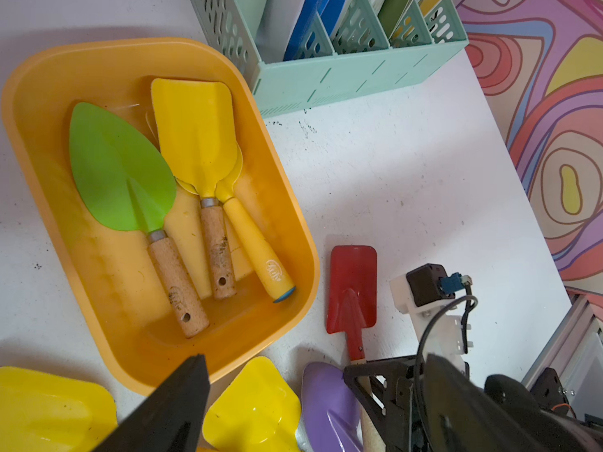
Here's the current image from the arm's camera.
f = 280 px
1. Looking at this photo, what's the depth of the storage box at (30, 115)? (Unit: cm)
20.0 cm
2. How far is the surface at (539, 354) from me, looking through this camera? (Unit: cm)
46.3 cm
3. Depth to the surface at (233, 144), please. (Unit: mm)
270 mm
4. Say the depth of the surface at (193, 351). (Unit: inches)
9.6 in
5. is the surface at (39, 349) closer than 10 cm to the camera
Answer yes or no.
no
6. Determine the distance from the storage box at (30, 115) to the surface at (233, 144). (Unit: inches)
5.6 in
